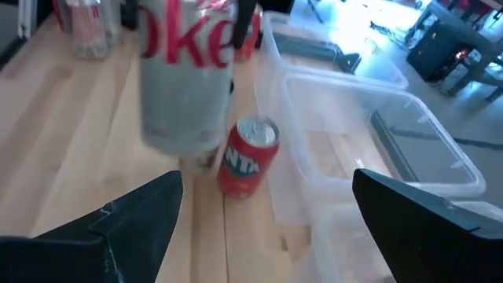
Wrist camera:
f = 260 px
Does the can seen at [252, 146] fit in 1.3 inches of space side to side?
(A) No (B) Yes
Answer:
(A)
Depth to the can seen at [252, 146], please.
(A) 11.6 inches (B) 21.9 inches (C) 41.3 inches
Answer:
(A)
